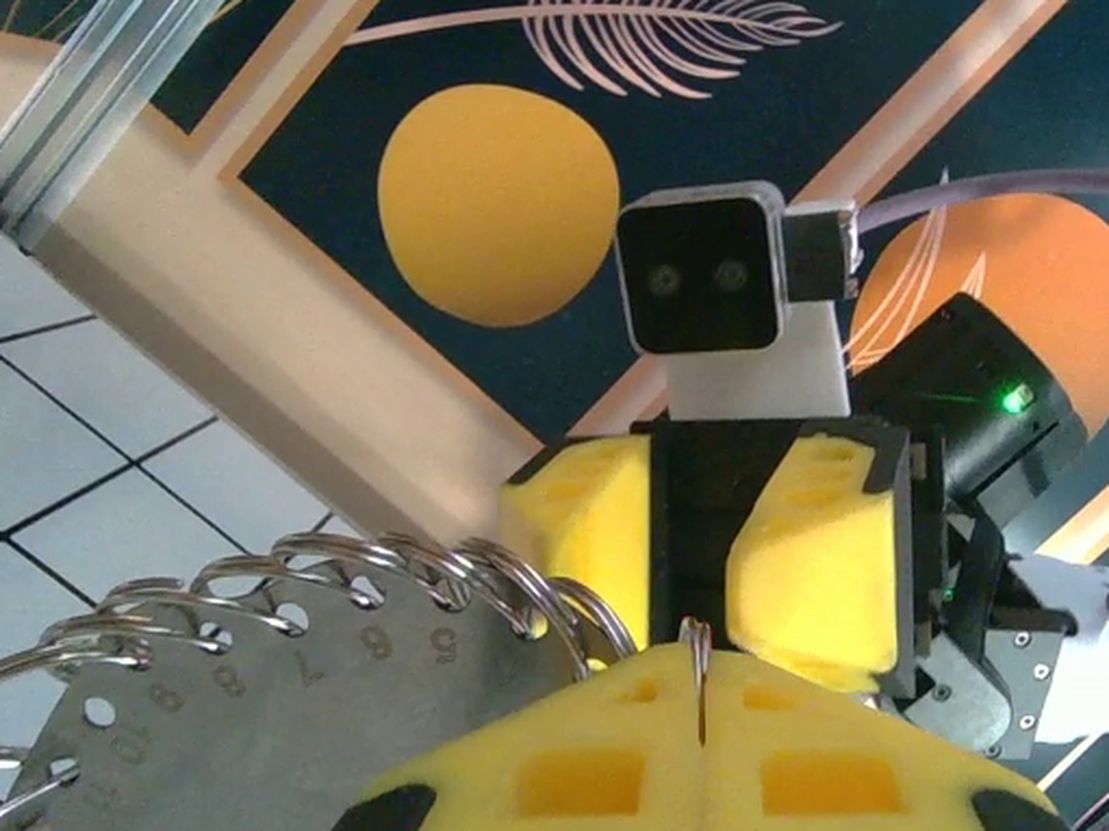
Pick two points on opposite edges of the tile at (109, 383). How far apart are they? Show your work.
Actual span ~ 9.5 cm
Edge pixels: (47, 334), (174, 435)
Span in the image = sqrt((174 - 47)**2 + (435 - 334)**2) = 162 px
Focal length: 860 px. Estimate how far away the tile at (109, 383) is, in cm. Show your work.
Distance = focal length * actual span / span in the image = 860 * 9.5 / 162 = 50.4 cm
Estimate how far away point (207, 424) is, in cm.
56.8
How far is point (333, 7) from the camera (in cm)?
59.9
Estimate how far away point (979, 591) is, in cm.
30.2
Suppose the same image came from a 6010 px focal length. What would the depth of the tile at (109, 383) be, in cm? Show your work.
Distance = focal length * actual span / span in the image = 6010 * 9.5 / 162 = 352.4 cm
